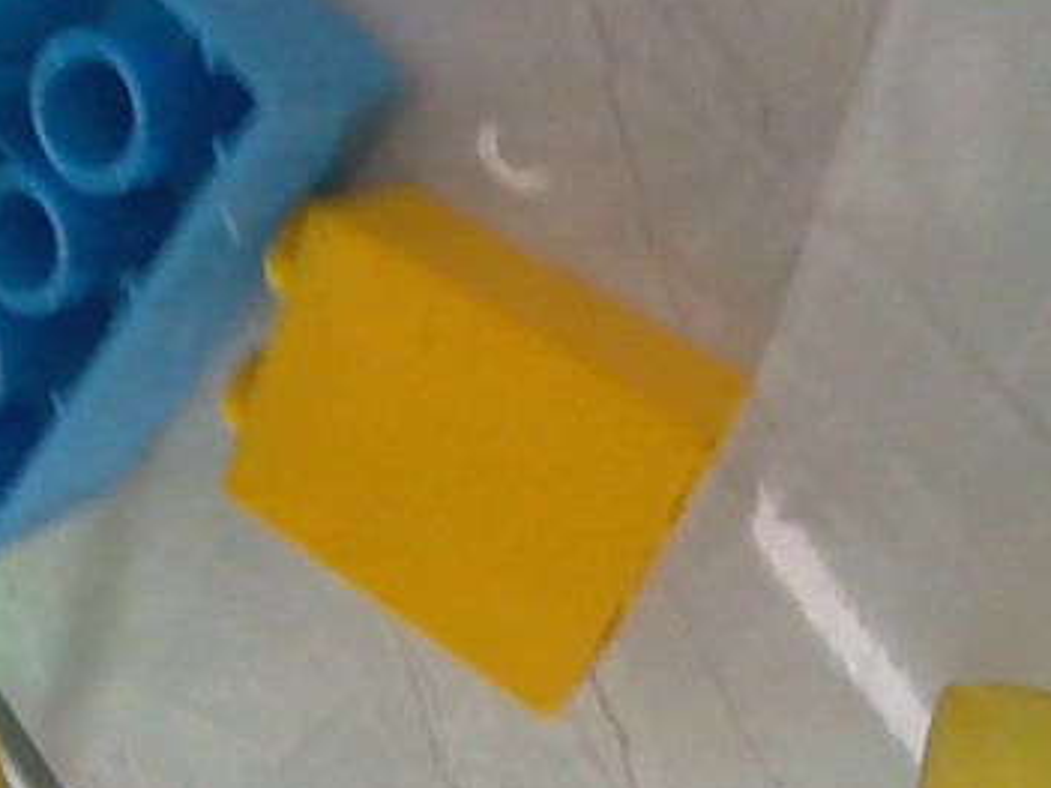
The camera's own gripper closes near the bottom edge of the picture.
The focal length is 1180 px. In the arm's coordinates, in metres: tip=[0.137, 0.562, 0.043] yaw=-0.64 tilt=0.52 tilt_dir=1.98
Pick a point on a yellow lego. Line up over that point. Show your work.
Yellow lego: at (471, 438)
Going straight down, the gripper lands at: (514, 683)
Offset right in the image ≈ -0.004 m
Offset up in the image ≈ 0.022 m
Image right, in the arm's axes = (cos(yaw), sin(yaw)) = (cos(-0.64), sin(-0.64)) = (0.802, -0.597)
Image up, in the arm's axes = (-sin(yaw), cos(yaw)) = (0.597, 0.802)
Move = offset right × image right + offset up × image up = -0.004 × (0.802, -0.597) + 0.022 × (0.597, 0.802) = (0.010, 0.020) m
New position = tip + move = (0.137, 0.562) + (0.010, 0.020) = (0.147, 0.582) m
Distance to move = √(0.010² + 0.020²) = 0.022 m
Lined up before moving (within 0.02 m)? 0.022 ≥ 0.02, so no
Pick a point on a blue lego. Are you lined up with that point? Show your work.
Blue lego: at (94, 274)
Going straight down, the gripper lands at: (514, 683)
Offset right in the image ≈ -0.041 m
Offset up in the image ≈ 0.034 m
Image right, in the arm's axes = (cos(yaw), sin(yaw)) = (cos(-0.64), sin(-0.64)) = (0.802, -0.597)
Image up, in the arm's axes = (-sin(yaw), cos(yaw)) = (0.597, 0.802)
Move = offset right × image right + offset up × image up = -0.041 × (0.802, -0.597) + 0.034 × (0.597, 0.802) = (-0.013, 0.052) m
New position = tip + move = (0.137, 0.562) + (-0.013, 0.052) = (0.124, 0.614) m
Distance to move = √((-0.013)² + 0.052²) = 0.054 m
Lined up (within 0.02 m)? 0.054 ≥ 0.02, so no
